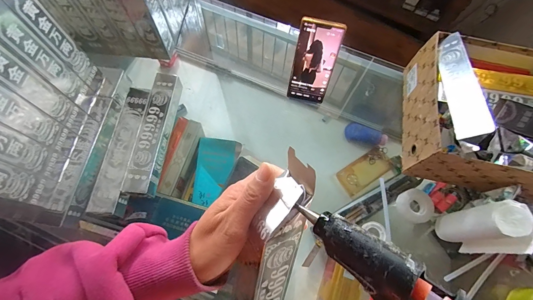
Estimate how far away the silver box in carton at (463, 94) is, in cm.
41.5
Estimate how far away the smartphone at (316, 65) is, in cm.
48.5
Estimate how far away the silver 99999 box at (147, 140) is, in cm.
48.7
